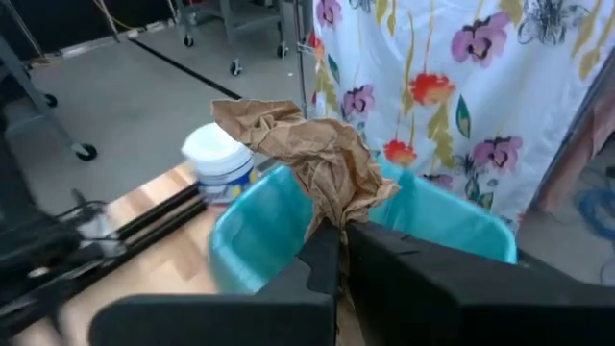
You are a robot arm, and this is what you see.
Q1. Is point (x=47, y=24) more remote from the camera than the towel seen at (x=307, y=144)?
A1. Yes

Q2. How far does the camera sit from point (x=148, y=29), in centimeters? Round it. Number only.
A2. 402

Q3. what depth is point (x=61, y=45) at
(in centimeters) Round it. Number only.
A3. 351

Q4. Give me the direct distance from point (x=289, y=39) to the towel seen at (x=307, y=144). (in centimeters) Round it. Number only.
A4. 339

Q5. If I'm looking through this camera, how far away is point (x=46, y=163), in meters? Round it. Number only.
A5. 2.12

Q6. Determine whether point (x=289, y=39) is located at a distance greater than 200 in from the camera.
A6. No

